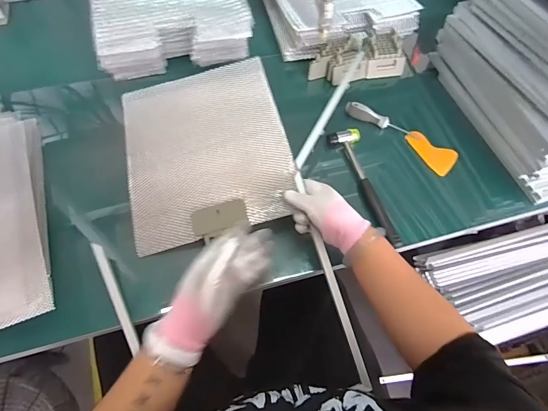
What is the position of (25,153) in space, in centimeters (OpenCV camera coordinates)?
(-39.2, -8.2, 56.2)

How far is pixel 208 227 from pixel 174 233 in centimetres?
5.7

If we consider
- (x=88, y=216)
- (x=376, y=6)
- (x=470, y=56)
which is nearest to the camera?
(x=470, y=56)

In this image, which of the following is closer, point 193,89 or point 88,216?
point 193,89

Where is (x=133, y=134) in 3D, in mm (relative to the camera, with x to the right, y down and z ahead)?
(-252, -128, 643)

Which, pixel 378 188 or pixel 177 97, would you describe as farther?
pixel 378 188

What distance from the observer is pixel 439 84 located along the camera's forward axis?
2.564 feet

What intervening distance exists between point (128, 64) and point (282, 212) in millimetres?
426

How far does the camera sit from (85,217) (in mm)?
1012

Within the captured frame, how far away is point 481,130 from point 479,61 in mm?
132

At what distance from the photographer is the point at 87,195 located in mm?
1021

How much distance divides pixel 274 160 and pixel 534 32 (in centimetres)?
45.2

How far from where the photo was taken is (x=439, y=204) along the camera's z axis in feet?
2.86

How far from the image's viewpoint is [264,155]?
0.61m

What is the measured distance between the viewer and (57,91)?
0.98 meters

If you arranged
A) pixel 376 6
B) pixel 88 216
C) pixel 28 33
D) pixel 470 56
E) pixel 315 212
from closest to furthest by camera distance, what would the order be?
1. pixel 315 212
2. pixel 470 56
3. pixel 376 6
4. pixel 28 33
5. pixel 88 216

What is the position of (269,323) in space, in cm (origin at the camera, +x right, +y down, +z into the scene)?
(-0.9, 25.4, 77.0)

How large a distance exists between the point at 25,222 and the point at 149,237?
165 millimetres

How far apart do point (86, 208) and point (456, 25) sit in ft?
3.28

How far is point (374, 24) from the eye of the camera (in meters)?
0.77

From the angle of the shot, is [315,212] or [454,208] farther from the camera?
[454,208]

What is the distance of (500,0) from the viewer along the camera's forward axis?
1.918 ft

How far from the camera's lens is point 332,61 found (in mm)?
735
